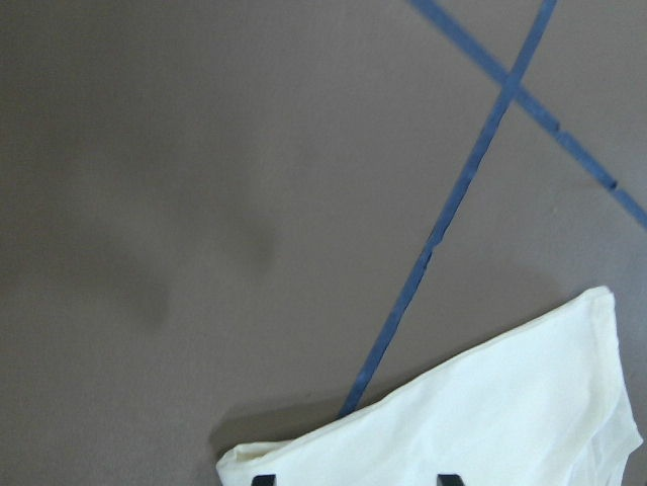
viewer distance to the spot at pixel 367,53: 210 mm.
depth at the spot at pixel 246,439: 224 mm.
point-to-point distance the spot at pixel 246,439–the spot at pixel 462,222: 159 mm.
the spot at pixel 131,207 camera distance: 177 mm.
farthest of the spot at pixel 58,257 and the spot at pixel 482,76: The spot at pixel 482,76.
the spot at pixel 462,222 camera range: 259 mm.
depth to the spot at pixel 473,78: 240 mm.
